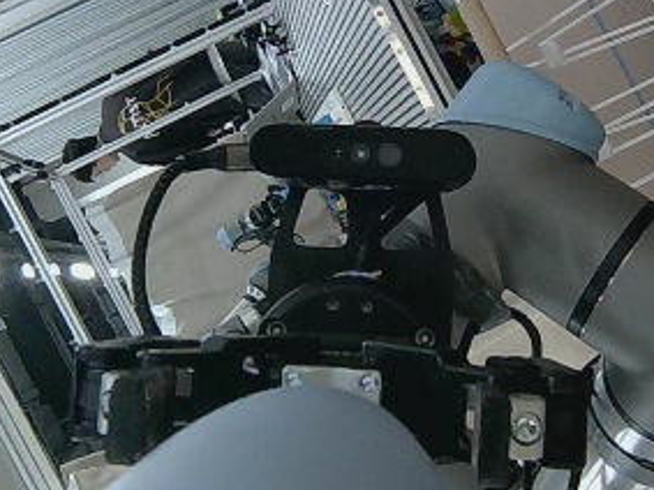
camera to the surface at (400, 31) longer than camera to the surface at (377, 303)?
Yep
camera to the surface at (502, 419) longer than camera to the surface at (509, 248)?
Nope
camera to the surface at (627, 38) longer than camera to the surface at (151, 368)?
Yep
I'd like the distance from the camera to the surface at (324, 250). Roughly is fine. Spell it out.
Forty-two centimetres
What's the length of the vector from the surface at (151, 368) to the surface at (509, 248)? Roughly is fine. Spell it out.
Twenty-three centimetres
